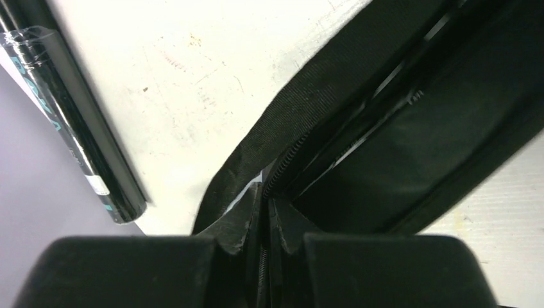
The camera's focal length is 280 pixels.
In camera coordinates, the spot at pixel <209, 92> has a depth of 300 mm.
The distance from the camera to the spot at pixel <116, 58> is 353 mm.
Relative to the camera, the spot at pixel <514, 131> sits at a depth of 167 mm.
